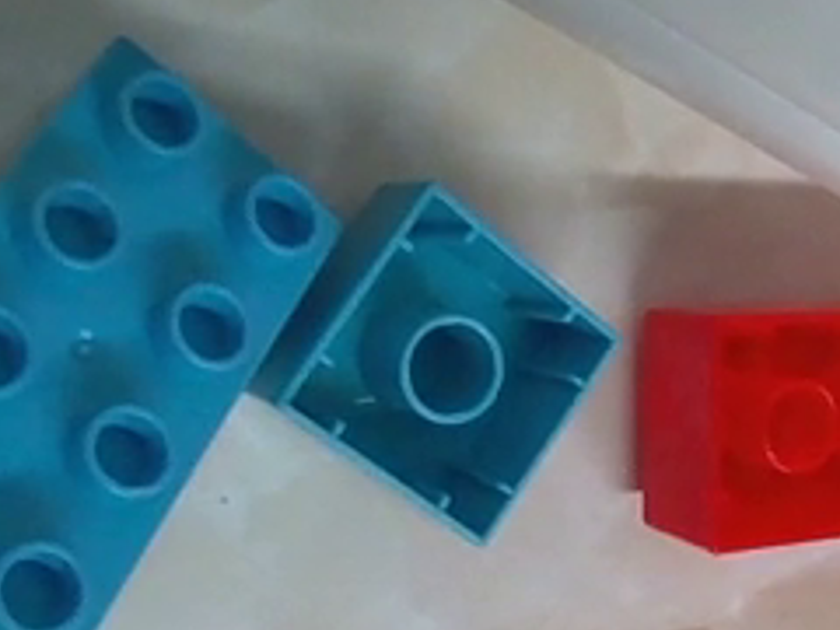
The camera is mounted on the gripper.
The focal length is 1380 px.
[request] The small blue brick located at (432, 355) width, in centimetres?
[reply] 3.4 cm
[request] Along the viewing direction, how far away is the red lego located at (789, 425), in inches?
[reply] 7.5 in
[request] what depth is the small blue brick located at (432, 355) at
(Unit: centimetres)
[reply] 16.8 cm
